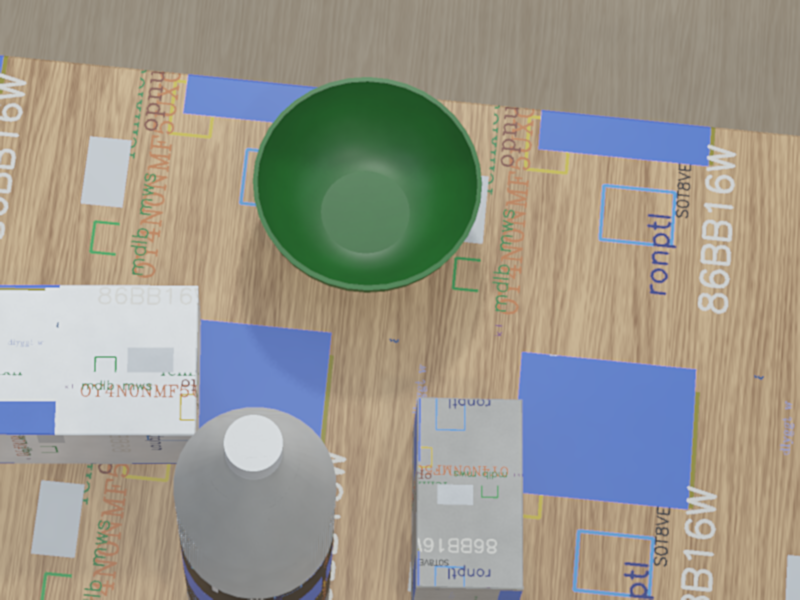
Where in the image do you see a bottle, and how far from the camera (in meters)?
(255, 508), 1.459 meters

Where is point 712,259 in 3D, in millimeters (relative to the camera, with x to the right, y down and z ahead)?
(203, -26, 1807)

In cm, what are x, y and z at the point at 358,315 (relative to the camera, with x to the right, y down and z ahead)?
(-2.7, 1.0, 178.5)

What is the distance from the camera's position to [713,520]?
5.735 ft

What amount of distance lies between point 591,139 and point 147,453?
0.363m

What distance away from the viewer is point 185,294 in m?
1.718

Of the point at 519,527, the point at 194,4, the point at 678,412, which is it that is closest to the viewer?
the point at 519,527

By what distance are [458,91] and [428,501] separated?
98.8cm

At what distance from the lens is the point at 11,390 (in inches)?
66.64

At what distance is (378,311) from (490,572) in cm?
21.5

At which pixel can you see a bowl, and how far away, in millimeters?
(367, 184), 1811 millimeters

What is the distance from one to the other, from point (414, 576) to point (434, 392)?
0.471 feet

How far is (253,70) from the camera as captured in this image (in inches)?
102.35

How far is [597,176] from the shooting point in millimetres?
1824

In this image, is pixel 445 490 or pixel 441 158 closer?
pixel 445 490

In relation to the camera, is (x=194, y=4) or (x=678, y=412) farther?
(x=194, y=4)

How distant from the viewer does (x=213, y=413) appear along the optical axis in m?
1.759

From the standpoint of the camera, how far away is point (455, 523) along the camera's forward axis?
166.1 cm

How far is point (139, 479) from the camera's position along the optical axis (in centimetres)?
174.2
